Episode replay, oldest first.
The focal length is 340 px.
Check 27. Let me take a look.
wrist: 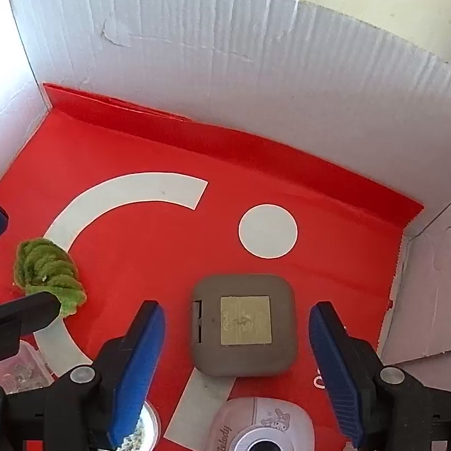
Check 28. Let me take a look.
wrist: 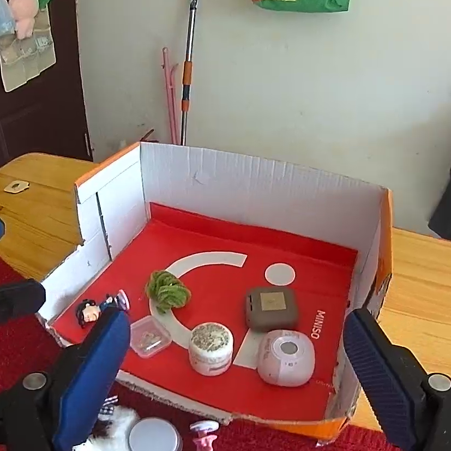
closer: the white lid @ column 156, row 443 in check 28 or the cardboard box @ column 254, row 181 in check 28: The white lid.
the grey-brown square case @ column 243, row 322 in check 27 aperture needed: 5 cm.
